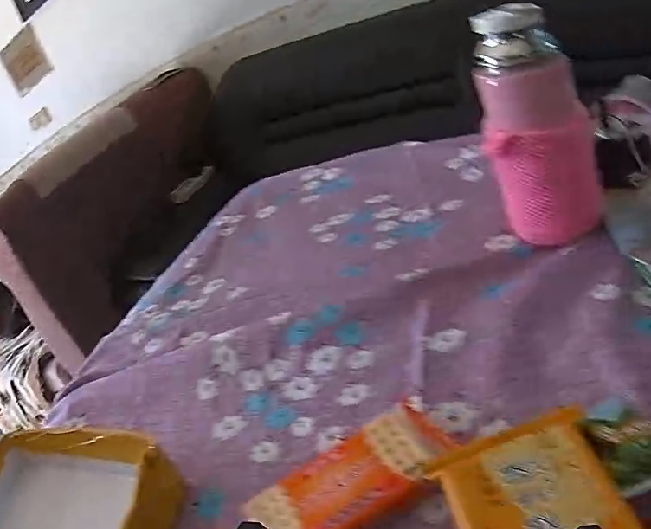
Between the surface at <47, 17> and the surface at <576, 231>, the distance is 2.5 meters.
The vector from the surface at <51, 299> to the surface at <266, 61> has a length of 1.0 meters.
In the real scene, the surface at <203, 106> and the surface at <623, 196> are separated by 1.7 meters, point to point.
The surface at <47, 17> sits 2.0 meters from the camera.
